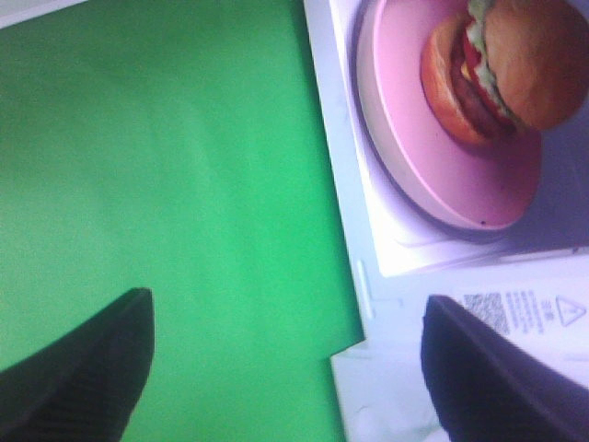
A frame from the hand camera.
1. Relative to the burger at (506, 62), which way is the green cloth at (164, 160) in the photo: right or left?
left
2. Which lateral direction decreases the gripper's distance from the shallow pink plate at (479, 188)?
right
3. Which vertical direction in the frame gets the shallow pink plate at (479, 188) over to the burger at (506, 62)?
up
4. Where is the green cloth at (164, 160) vertically in the frame compared to the burger at (506, 62), up or down?
down
